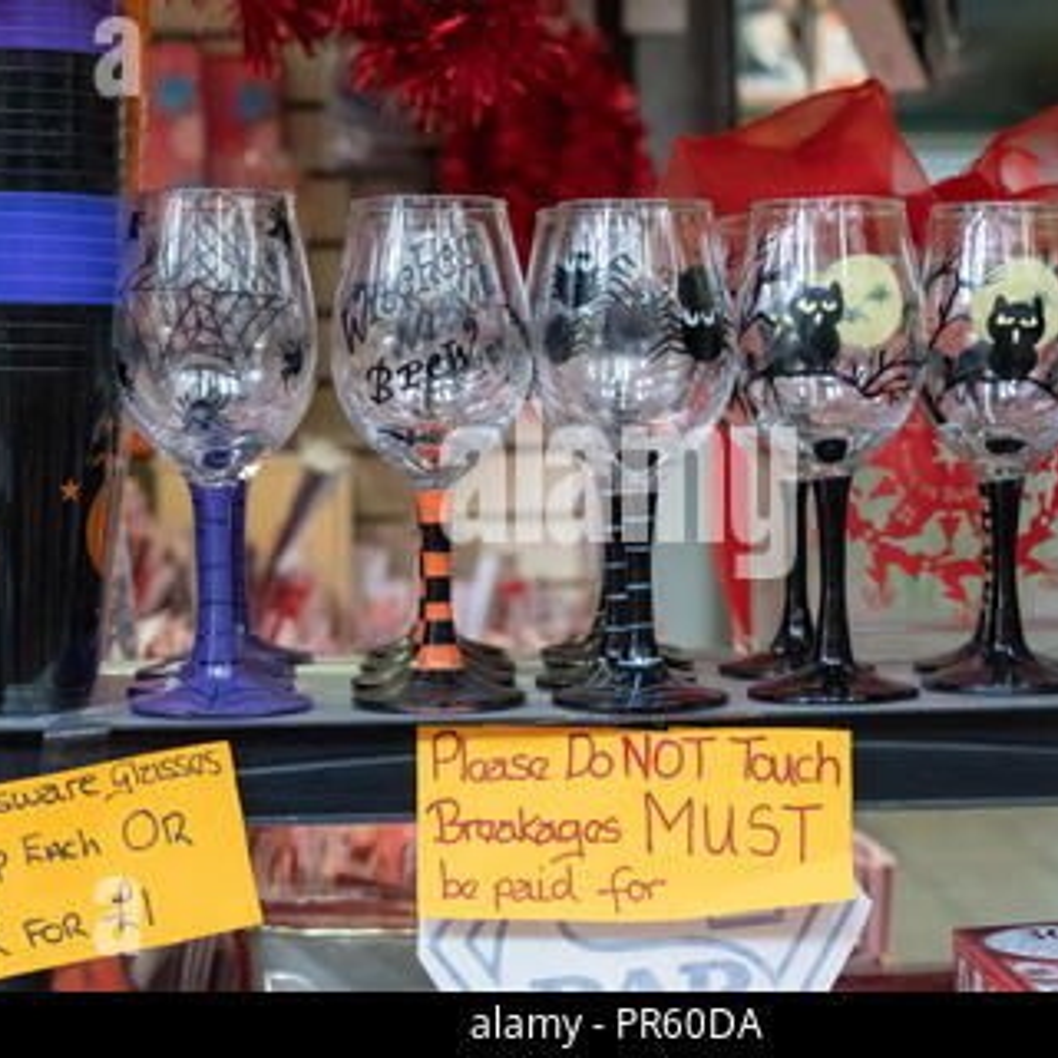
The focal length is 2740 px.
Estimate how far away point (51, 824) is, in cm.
106.2
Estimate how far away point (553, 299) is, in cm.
106.8
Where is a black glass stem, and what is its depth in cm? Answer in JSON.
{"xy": [633, 629], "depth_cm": 108.9}
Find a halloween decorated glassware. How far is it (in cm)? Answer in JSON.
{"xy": [216, 401], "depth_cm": 106.5}
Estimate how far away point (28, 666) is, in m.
1.080
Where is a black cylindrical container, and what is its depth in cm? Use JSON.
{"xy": [38, 500], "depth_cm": 107.8}
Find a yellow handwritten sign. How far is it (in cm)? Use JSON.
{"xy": [629, 821], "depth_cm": 107.8}
